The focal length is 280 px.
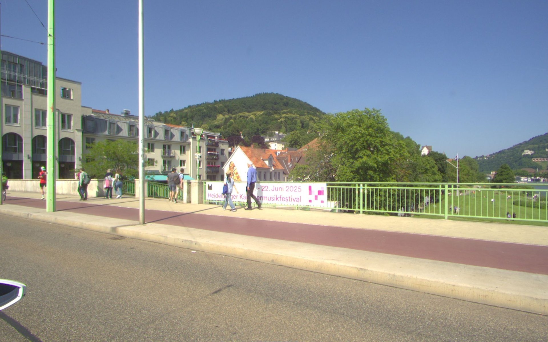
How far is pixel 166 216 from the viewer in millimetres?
9384

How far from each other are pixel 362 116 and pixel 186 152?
36362 mm

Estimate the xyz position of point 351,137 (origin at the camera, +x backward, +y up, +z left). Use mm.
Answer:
(-28617, 3769, -7879)

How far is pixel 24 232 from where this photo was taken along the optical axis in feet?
26.0

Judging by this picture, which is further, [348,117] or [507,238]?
[348,117]

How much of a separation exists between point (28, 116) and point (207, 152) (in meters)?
28.6

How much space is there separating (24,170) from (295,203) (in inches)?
1820

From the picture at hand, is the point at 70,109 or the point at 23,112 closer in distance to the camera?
the point at 23,112

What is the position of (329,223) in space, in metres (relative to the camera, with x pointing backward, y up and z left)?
(-8.02, -1.29, -1.58)

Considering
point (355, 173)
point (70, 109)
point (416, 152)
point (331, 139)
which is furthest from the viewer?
point (416, 152)

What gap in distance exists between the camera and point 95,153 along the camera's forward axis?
3708cm

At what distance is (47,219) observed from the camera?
10.0 metres

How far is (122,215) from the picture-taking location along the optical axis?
9.75 meters

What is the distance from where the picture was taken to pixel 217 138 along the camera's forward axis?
6104cm

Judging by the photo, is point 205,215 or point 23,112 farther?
point 23,112

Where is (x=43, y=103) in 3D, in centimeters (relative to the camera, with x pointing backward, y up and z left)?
(-3720, 930, 3067)

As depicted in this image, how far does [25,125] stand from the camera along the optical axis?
35.8 meters

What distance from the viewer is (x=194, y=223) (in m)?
7.97

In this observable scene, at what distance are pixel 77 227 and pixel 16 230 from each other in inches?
58.1

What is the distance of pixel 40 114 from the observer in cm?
3749

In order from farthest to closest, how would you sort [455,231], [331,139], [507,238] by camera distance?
1. [331,139]
2. [455,231]
3. [507,238]

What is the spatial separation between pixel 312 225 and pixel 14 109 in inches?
1745

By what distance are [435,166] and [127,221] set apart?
8445 cm
